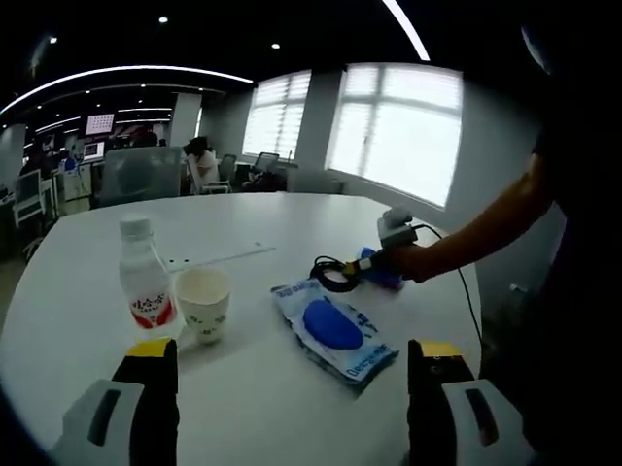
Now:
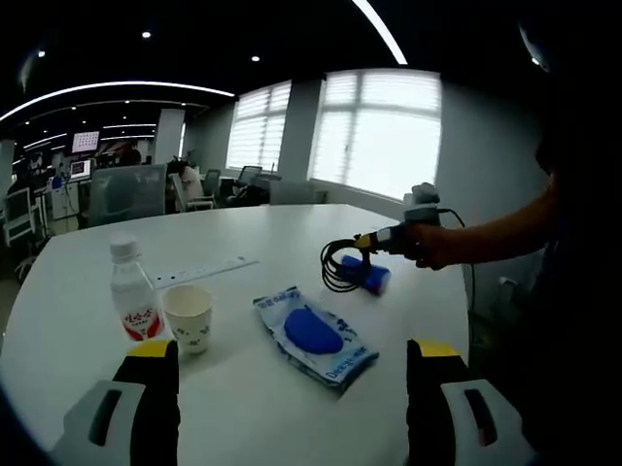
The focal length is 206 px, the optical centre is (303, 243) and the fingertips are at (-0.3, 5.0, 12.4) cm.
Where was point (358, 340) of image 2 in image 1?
[378, 336]
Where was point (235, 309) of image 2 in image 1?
[252, 296]
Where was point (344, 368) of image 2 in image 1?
[365, 366]
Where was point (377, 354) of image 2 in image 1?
[397, 353]
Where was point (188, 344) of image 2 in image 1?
[201, 332]
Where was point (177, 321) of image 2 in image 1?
[190, 309]
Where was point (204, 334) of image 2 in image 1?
[219, 323]
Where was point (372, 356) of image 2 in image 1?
[392, 354]
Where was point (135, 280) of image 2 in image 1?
[146, 260]
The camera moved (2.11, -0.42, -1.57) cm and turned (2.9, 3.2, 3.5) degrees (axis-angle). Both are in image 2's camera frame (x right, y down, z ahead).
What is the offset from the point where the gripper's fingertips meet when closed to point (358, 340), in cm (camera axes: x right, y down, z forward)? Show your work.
In image 1: (378, 336)
Lens distortion: too large to triangulate
Estimated depth ≈ 29.8 cm
Right of the camera ≈ 8.8 cm
Down from the camera ≈ 15.6 cm
Offset = (right, down, depth) − fingertips = (8.8, 15.6, 29.8) − (-0.3, 5.0, 12.4) = (9.1, 10.6, 17.4) cm
If I closed now, would that point be between the fingertips? no
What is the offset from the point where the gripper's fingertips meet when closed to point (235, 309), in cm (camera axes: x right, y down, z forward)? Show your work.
In image 1: (252, 296)
Lens distortion: small
Without the rotation = (252, 296) rotated by (-2.9, -3.2, -3.5) degrees = (243, 312)
Disparity in x = 243 − 235 = 8 px, too small to triangulate
Estimated depth ≈ 34.3 cm
Right of the camera ≈ -12.2 cm
Down from the camera ≈ 11.8 cm
Offset = (right, down, depth) − fingertips = (-12.2, 11.8, 34.3) − (-0.3, 5.0, 12.4) = (-11.9, 6.8, 21.9) cm
If I closed now, would that point be between the fingertips? no
